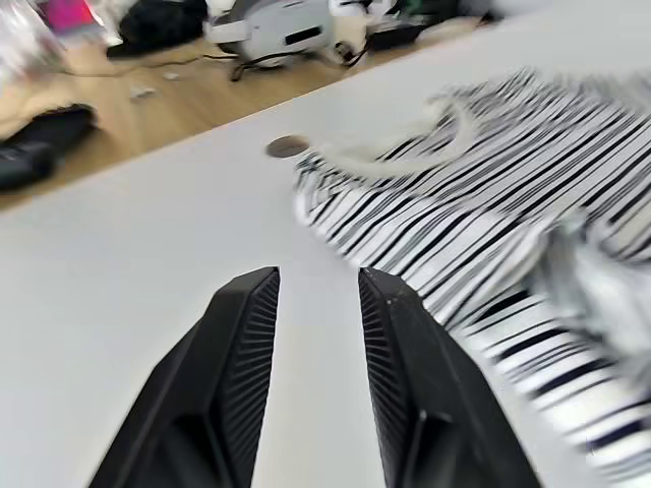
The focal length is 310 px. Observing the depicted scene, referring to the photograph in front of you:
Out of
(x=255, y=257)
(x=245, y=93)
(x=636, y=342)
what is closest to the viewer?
(x=636, y=342)

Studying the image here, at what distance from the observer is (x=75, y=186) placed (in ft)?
1.08

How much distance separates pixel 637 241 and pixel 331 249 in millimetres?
163

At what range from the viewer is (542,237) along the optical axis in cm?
14.6

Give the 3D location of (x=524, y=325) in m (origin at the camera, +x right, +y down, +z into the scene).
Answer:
(0.087, 0.029, 0.135)

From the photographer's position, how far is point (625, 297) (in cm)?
13.0

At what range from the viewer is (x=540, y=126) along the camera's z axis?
24.3 cm

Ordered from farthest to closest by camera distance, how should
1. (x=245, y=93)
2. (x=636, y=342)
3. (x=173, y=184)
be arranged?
(x=245, y=93) > (x=173, y=184) > (x=636, y=342)

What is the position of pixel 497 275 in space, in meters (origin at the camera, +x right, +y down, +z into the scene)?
(0.080, 0.007, 0.144)

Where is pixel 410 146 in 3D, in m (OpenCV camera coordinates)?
(0.068, -0.092, 0.250)

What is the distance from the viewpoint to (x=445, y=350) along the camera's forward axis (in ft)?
0.20

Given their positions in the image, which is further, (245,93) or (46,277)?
(245,93)

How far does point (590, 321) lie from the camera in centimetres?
12.9

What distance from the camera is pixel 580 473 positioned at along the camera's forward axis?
0.10 m

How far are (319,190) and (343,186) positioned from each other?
1.8 cm

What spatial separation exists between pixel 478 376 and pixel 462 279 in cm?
9.8

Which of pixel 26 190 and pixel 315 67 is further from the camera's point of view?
pixel 315 67

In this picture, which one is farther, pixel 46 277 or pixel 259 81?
pixel 259 81

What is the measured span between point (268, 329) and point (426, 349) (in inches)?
1.64

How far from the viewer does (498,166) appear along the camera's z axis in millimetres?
219

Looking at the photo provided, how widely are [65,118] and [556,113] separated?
59.9 centimetres

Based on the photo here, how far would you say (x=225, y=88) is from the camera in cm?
50.6

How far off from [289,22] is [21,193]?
43.6cm
